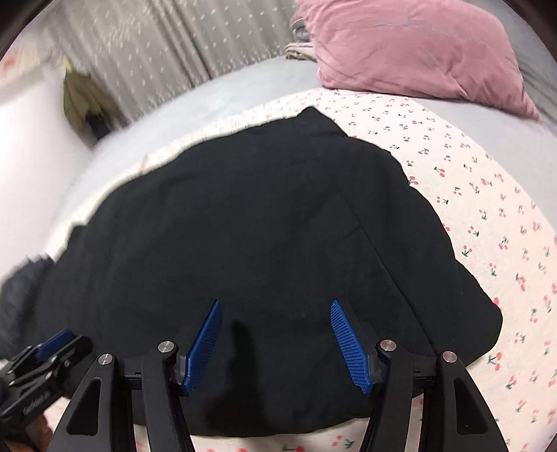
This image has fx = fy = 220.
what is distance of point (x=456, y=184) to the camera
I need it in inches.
approx. 6.4 inches
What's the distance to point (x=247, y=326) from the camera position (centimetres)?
approx. 11.9 centimetres
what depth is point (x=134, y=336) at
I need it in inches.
approx. 4.7 inches
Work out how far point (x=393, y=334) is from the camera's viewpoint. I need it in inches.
approx. 3.8 inches
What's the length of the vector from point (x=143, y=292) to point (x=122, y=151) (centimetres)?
approx. 65.2 centimetres
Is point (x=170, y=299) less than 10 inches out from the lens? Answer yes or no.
yes
